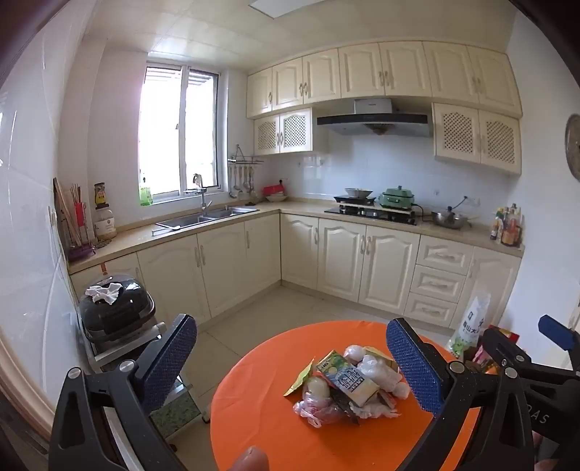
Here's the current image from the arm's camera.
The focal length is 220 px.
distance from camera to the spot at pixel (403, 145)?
1.74 m
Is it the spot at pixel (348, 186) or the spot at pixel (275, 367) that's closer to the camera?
the spot at pixel (275, 367)
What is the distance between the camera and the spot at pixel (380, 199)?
1.64 m
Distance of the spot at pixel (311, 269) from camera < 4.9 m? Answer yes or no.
yes
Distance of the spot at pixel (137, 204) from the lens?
1.49 m
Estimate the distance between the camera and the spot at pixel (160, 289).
1.23 m
